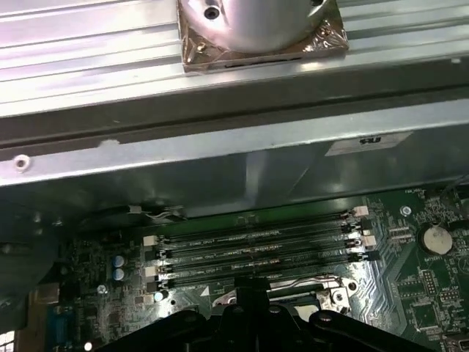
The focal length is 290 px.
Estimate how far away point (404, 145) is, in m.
0.12
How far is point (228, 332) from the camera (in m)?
0.10
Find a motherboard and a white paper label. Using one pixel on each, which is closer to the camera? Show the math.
Motherboard: at (390, 248), depth ≈ 21.3 cm
White paper label: at (352, 147), depth ≈ 11.8 cm
Compare the depths: 11.8 < 21.3
Closer to the camera: white paper label
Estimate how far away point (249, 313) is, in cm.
10.9
